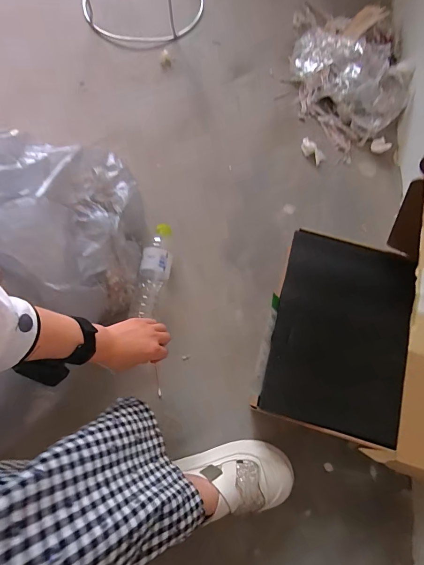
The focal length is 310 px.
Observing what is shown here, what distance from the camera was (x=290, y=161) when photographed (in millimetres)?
786

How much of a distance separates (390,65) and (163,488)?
1048mm

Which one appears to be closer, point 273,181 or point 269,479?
point 269,479

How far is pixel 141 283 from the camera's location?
2.042 feet

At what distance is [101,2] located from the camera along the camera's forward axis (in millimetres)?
908

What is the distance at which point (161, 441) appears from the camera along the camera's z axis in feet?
1.579

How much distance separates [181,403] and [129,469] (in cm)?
33.7

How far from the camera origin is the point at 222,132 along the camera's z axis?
2.413 ft

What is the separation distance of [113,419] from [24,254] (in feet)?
0.850

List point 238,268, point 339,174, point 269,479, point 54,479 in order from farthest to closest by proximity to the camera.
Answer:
point 339,174, point 238,268, point 269,479, point 54,479

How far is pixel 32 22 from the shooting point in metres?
0.965

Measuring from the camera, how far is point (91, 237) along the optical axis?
1.824 feet

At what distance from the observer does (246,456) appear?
0.540m

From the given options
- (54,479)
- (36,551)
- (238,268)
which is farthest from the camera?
(238,268)

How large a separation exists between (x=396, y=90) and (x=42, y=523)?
1.035 meters

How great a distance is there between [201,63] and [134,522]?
0.964 m

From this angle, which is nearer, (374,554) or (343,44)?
(374,554)

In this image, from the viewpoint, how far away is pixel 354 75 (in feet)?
2.590

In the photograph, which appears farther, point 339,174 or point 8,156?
point 339,174

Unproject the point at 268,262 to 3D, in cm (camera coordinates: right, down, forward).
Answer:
(12.3, -4.4, 67.4)

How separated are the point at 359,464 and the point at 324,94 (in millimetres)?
872

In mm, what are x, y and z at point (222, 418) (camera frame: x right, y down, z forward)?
(23, 308, 702)

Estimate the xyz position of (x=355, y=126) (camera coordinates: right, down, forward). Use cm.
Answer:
(36.8, -40.1, 79.6)
